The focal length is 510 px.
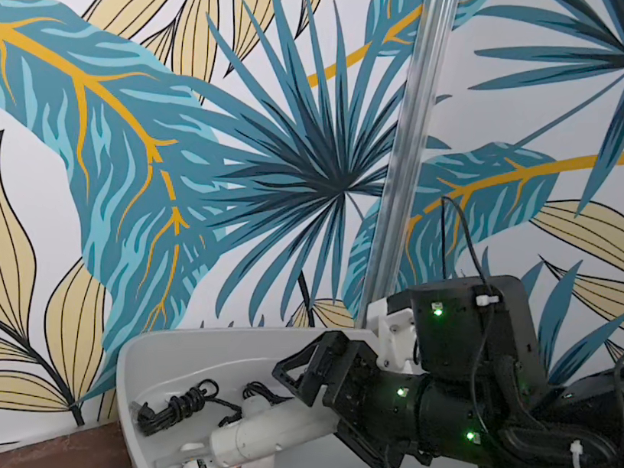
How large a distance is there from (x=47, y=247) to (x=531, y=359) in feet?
1.524

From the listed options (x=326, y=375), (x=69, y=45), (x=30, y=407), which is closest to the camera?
(x=326, y=375)

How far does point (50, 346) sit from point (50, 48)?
0.320 metres

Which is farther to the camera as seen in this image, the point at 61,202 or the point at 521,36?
the point at 521,36

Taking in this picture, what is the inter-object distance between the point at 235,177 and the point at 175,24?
0.657 ft

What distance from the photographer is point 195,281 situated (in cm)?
70.1

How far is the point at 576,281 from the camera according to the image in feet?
2.531

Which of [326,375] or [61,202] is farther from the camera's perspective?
[61,202]

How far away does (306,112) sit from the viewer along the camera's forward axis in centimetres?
77.1

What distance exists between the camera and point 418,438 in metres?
0.422

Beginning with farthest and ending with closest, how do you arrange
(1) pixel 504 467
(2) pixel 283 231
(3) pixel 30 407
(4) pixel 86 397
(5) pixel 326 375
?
1. (2) pixel 283 231
2. (4) pixel 86 397
3. (3) pixel 30 407
4. (5) pixel 326 375
5. (1) pixel 504 467

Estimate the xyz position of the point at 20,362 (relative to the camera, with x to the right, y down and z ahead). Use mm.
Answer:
(-342, 142, 536)

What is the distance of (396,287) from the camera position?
0.963 metres

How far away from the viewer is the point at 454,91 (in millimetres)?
875

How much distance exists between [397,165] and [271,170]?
9.88 inches

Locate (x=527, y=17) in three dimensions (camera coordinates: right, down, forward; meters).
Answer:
(0.257, -0.257, 0.805)

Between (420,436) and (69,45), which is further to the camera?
(69,45)

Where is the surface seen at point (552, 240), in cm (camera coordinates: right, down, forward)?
(29.2, 1.4, 79.1)

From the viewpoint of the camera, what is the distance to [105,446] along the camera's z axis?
0.562 metres

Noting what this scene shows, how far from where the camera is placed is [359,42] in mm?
808

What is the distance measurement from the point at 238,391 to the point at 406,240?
1.260 feet

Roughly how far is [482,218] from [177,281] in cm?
45.1

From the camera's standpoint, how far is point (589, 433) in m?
0.355
